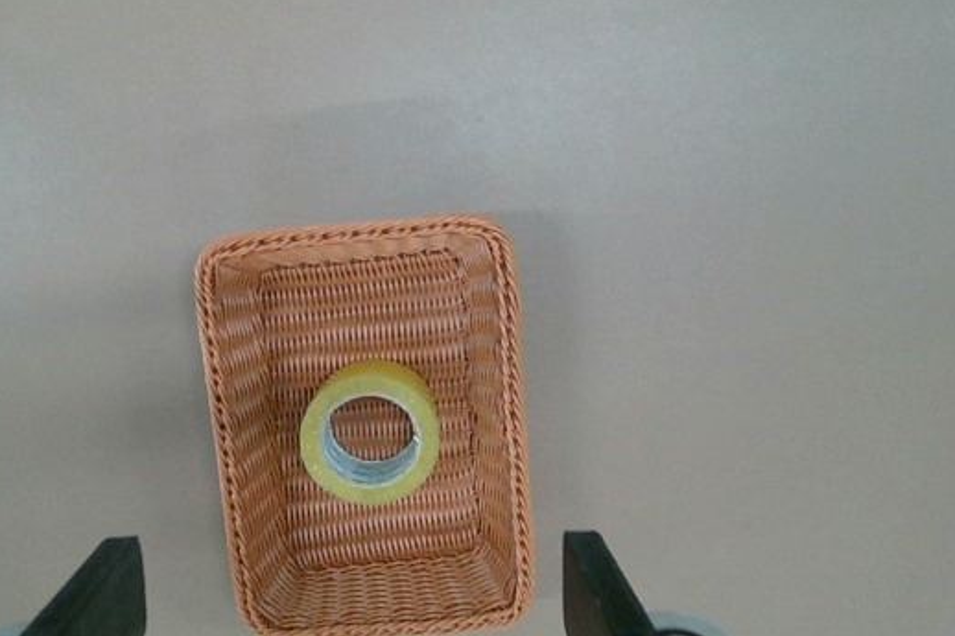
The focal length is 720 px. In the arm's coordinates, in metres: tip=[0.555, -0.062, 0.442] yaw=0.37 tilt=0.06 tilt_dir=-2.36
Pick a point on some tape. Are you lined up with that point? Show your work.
Tape: pixel (369, 482)
Going straight down, the gripper lands at: (412, 284)
Error right in the picture ≈ -0.036 m
Error up in the picture ≈ -0.159 m
Picture right, in the arm's axes = (cos(yaw), sin(yaw)) = (cos(0.37), sin(0.37)) = (0.932, 0.362)
Picture up, in the arm's axes = (-sin(yaw), cos(yaw)) = (-0.362, 0.932)
Move = error right × picture right + error up × picture up = -0.036 × (0.932, 0.362) + (-0.159) × (-0.362, 0.932) = (0.024, -0.161) m
New position = tip + move = (0.555, -0.062) + (0.024, -0.161) = (0.579, -0.223) m
Length of the move = √(0.024² + (-0.161)²) = 0.163 m
Lined up (within 0.02 m)? 0.163 ≥ 0.02, so no
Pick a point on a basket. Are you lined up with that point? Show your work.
Basket: pixel (295, 303)
Going straight down, the gripper lands at: (412, 284)
Error right in the picture ≈ -0.098 m
Error up in the picture ≈ -0.015 m
Picture right, in the arm's axes = (cos(yaw), sin(yaw)) = (cos(0.37), sin(0.37)) = (0.932, 0.362)
Picture up, in the arm's axes = (-sin(yaw), cos(yaw)) = (-0.362, 0.932)
Move = error right × picture right + error up × picture up = -0.098 × (0.932, 0.362) + (-0.015) × (-0.362, 0.932) = (-0.086, -0.049) m
New position = tip + move = (0.555, -0.062) + (-0.086, -0.049) = (0.469, -0.111) m
Length of the move = √((-0.086)² + (-0.049)²) = 0.099 m
Lined up (within 0.02 m)? 0.099 ≥ 0.02, so no
